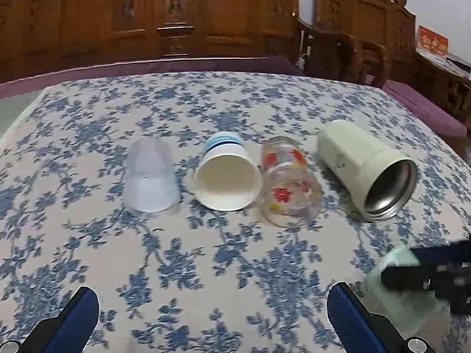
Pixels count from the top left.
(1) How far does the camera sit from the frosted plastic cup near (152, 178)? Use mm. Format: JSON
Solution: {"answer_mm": 286}
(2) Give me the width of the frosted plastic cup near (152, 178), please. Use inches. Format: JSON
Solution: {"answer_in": 2.2}
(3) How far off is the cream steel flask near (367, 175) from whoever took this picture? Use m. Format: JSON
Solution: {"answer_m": 0.275}
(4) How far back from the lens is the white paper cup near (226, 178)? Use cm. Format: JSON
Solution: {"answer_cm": 29.4}
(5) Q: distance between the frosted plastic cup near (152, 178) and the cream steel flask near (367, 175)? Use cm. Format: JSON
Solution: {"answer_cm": 23.0}
